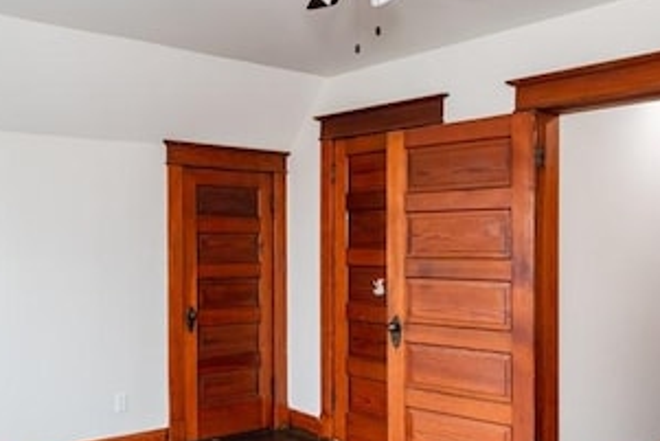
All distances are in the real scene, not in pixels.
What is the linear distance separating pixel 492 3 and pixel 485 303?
1497 millimetres

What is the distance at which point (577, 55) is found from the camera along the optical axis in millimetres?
3757

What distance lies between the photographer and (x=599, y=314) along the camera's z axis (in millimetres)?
4233

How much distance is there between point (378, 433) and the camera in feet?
15.3

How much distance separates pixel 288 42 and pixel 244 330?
7.10 ft

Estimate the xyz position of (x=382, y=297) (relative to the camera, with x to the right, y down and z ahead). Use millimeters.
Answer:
(317, 512, 4683)

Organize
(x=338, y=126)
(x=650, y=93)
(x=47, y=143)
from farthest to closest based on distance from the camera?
(x=338, y=126)
(x=47, y=143)
(x=650, y=93)

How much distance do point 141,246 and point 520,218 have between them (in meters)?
2.38

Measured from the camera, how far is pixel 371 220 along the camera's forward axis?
4.79m

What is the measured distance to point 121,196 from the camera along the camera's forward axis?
4522 mm

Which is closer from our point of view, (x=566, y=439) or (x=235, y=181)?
(x=566, y=439)

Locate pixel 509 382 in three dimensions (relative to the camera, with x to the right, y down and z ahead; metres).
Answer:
(0.90, 0.85, 3.79)

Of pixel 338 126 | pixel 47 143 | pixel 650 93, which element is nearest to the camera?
pixel 650 93

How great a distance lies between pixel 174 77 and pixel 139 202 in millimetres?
906

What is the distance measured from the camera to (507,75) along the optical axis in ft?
13.2

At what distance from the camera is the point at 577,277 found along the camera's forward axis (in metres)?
4.09

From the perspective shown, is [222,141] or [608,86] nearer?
[608,86]

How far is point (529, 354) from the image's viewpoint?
3.73m

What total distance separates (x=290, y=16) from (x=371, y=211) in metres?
1.61

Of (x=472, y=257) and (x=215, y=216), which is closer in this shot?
(x=472, y=257)

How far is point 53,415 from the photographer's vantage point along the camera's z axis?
13.4ft

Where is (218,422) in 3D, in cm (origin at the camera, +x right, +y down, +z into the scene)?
(-83, 149, 497)

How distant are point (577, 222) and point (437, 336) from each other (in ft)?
3.15
